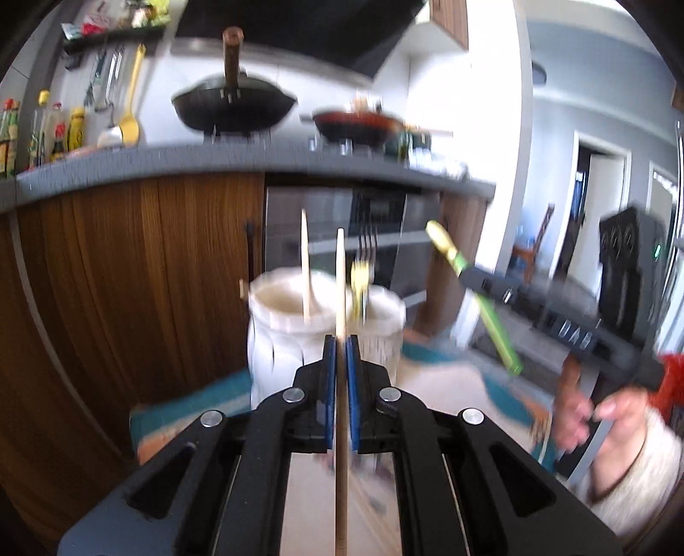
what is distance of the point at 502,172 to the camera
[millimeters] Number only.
937

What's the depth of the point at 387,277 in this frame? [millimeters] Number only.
755

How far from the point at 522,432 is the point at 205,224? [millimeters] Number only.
565

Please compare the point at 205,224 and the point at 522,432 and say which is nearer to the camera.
point at 522,432

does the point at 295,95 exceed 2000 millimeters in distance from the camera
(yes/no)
No.

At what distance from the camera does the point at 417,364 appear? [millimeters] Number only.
367

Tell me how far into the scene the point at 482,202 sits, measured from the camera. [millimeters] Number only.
1009

